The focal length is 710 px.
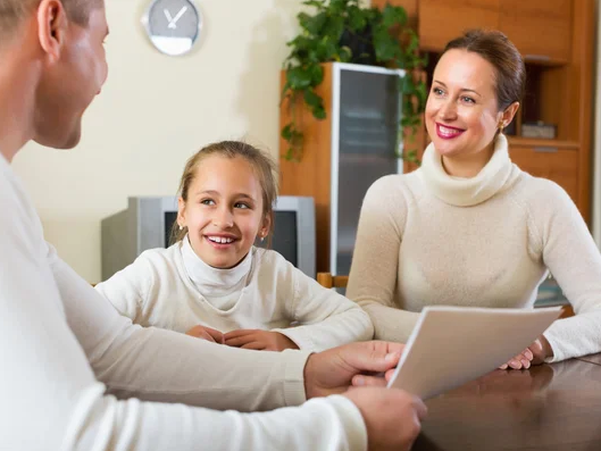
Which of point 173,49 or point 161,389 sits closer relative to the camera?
point 161,389

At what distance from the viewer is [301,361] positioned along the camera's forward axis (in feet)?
3.16

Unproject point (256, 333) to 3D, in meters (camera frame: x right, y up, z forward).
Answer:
(-0.08, -0.19, 1.26)

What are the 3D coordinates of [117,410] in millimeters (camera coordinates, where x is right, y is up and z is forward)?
(-151, -153, 587)

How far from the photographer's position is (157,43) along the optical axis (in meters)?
3.60

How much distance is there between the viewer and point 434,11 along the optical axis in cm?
392

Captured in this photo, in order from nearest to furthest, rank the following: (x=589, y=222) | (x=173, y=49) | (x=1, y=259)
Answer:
(x=1, y=259)
(x=173, y=49)
(x=589, y=222)

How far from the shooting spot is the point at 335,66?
3.63 meters

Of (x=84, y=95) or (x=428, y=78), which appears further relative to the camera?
(x=428, y=78)

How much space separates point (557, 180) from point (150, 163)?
238 cm

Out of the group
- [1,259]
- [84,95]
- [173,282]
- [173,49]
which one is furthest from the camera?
[173,49]

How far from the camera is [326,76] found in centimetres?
369

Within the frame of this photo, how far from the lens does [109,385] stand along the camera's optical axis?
2.97ft

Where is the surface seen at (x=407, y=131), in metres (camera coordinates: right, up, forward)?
(0.59, 0.52, 3.91)

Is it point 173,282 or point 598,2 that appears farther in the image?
point 598,2

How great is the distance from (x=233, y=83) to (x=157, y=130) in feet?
1.64

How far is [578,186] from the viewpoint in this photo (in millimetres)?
4340

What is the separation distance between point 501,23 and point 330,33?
1105 mm

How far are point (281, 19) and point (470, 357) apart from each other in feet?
11.3

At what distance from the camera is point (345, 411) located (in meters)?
0.66

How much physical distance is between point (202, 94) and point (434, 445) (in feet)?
10.5

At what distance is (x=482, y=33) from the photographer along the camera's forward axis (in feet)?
5.96

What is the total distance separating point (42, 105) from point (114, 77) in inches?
115
